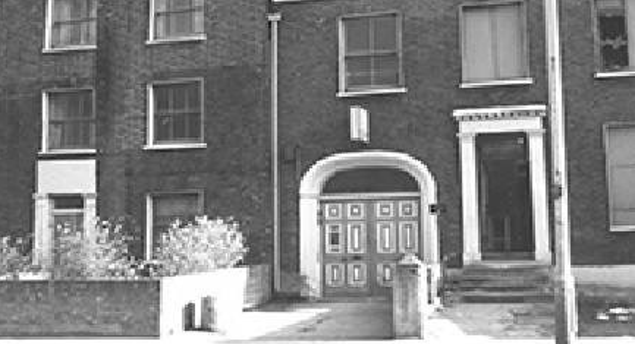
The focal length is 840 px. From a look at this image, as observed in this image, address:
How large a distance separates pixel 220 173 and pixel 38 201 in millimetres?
5171

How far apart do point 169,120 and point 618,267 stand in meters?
11.5

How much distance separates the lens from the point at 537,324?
1459cm

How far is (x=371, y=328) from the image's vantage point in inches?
585

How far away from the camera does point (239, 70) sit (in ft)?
69.5

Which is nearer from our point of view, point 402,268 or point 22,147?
point 402,268

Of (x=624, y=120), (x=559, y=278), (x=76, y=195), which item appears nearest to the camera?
(x=559, y=278)

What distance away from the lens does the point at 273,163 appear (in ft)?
67.8

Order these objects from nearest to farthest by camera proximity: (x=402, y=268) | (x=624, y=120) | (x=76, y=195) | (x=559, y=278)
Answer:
(x=559, y=278) → (x=402, y=268) → (x=624, y=120) → (x=76, y=195)

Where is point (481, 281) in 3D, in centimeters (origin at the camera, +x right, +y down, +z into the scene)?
(353, 236, 1808)

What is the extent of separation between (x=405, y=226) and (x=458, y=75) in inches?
148

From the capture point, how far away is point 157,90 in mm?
22088

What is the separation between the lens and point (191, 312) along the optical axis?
624 inches

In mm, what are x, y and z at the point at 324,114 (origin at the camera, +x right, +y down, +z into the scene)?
(179, -1391, 20470)

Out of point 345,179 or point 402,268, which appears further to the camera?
point 345,179

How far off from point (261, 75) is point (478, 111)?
552 centimetres

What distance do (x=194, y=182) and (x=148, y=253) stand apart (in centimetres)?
214

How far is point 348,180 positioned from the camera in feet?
67.0

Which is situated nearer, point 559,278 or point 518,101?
point 559,278

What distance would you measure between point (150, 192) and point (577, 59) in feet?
36.0

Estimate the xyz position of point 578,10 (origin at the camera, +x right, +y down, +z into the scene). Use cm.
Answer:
(596, -368, 1886)

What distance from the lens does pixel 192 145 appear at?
70.0ft

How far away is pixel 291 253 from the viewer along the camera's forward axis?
2037 centimetres
